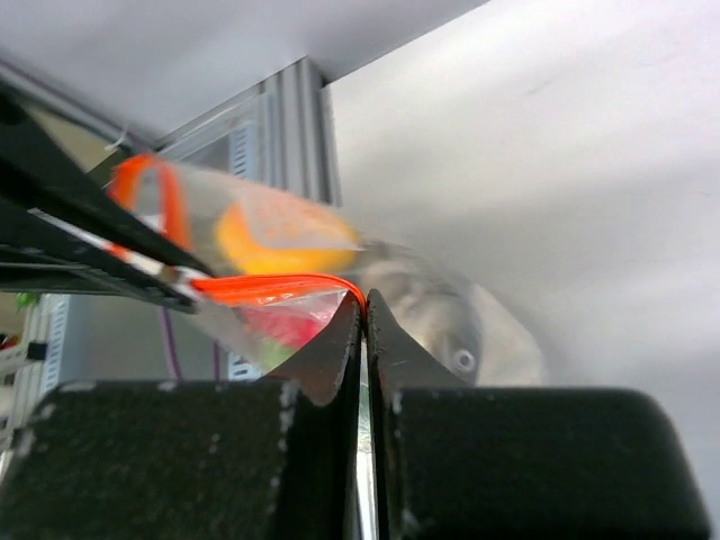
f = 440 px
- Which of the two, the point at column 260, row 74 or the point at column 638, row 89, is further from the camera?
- the point at column 260, row 74
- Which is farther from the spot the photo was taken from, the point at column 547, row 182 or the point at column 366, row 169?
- the point at column 366, row 169
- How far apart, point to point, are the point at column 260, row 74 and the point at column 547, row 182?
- 40.2 cm
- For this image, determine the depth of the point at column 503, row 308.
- 34.3 cm
